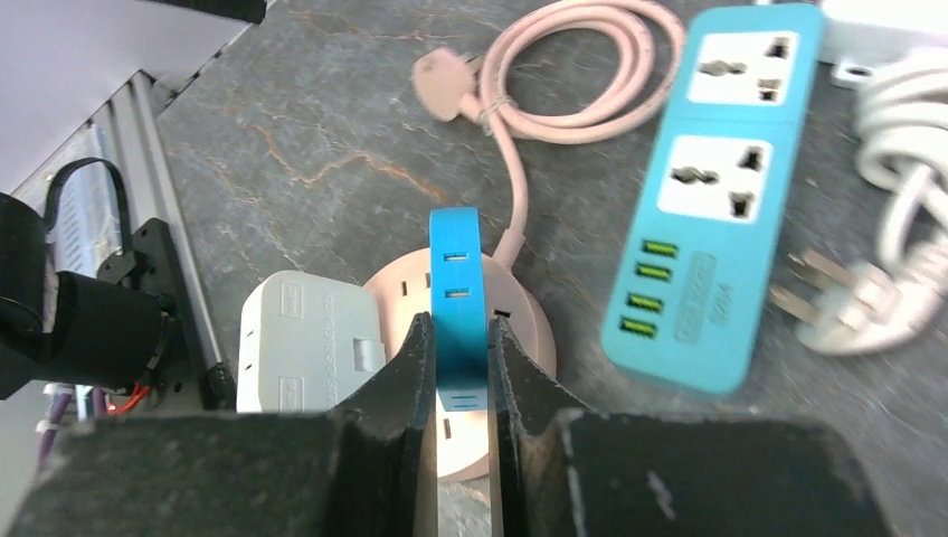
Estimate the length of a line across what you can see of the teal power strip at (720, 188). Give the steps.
Real size ≈ 4.8 cm
Endpoints: (648, 171), (783, 204)
Size in the image = sqrt((783 - 648)^2 + (204 - 171)^2) = 139 px
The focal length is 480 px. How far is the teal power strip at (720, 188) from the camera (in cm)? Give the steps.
Distance = focal length * real size / size in the image = 480 * 4.8 / 139 = 16.6 cm
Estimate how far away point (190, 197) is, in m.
0.37
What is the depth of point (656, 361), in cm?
16.7
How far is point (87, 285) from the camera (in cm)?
27.4
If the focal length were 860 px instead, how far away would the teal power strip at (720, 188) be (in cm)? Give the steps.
Distance = focal length * real size / size in the image = 860 * 4.8 / 139 = 29.7 cm
